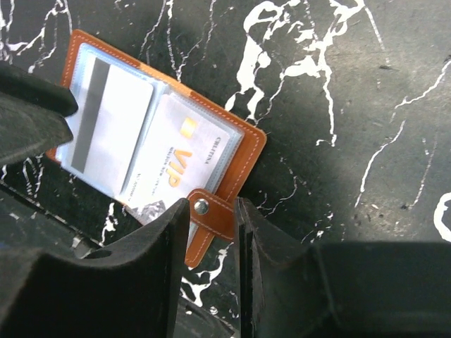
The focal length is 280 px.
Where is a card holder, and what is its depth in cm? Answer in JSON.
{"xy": [156, 108], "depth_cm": 17.6}
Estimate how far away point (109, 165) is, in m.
0.203
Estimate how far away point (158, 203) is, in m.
0.187
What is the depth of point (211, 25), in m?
0.167
